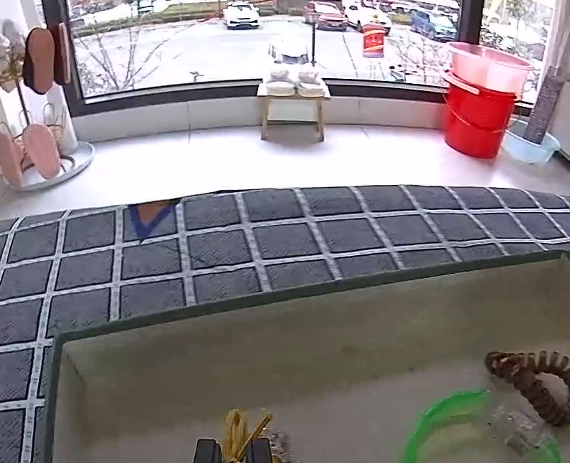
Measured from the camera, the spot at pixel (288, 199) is 0.32 m away.
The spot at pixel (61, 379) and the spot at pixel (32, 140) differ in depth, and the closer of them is the spot at pixel (61, 379).
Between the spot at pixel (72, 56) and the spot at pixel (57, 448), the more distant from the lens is the spot at pixel (72, 56).
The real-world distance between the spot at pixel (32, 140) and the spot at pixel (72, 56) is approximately 0.46 m.
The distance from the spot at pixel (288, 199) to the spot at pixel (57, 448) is 0.23 m.
